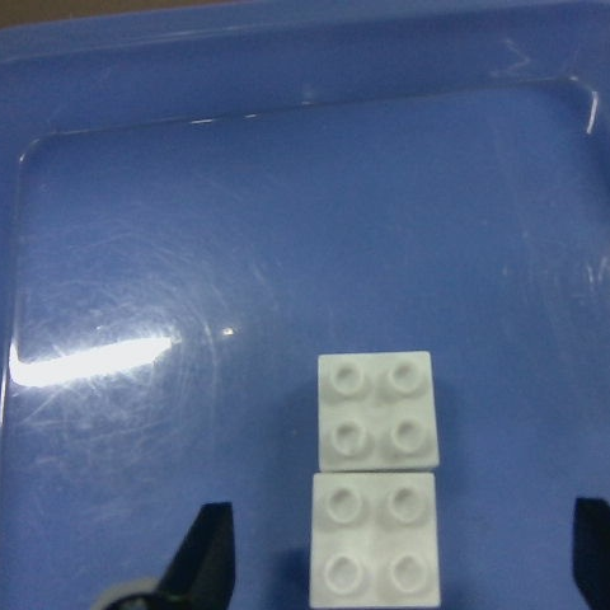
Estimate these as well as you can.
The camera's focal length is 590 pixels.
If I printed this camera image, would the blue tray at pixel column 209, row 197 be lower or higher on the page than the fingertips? higher
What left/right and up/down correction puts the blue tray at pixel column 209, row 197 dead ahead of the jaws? left: 0.065 meters, up: 0.090 meters
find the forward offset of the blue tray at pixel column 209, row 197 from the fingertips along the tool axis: approximately 0.060 meters
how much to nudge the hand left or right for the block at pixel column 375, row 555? left: 0.007 meters
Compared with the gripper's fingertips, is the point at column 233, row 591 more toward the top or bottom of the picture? bottom
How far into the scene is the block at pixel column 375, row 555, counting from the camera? approximately 0.150 meters
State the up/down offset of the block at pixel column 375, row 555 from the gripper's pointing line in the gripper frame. down: 0.005 meters
